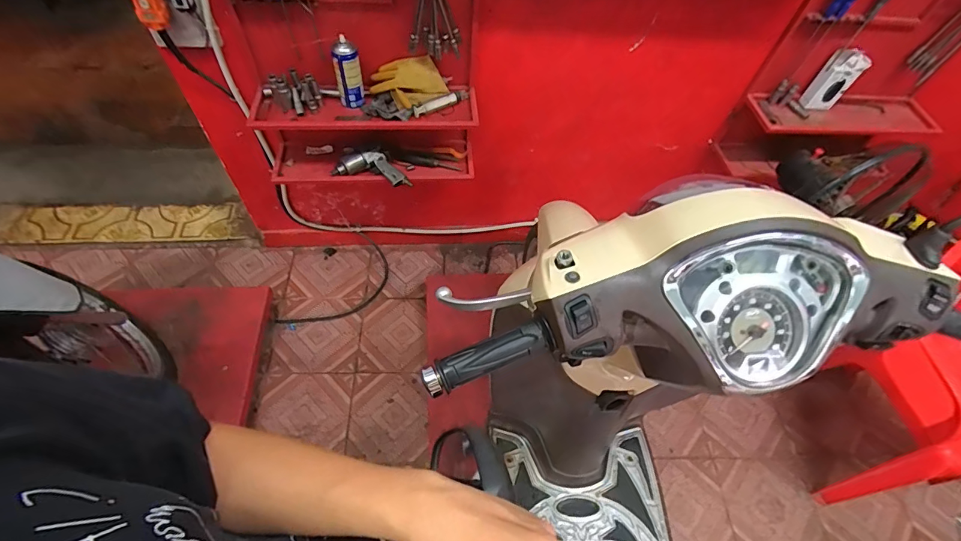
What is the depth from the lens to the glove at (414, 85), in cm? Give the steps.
Edge pixels: (370, 93), (436, 66)
Real size across the line of sight ≈ 18.9 cm
Size in the image = √((436 − 370)² + (93 − 66)²) = 71 px
Focal length ≈ 440 px
Distance = focal length × real size / size in the image = 440 × 18.9 / 71 = 117.1 cm
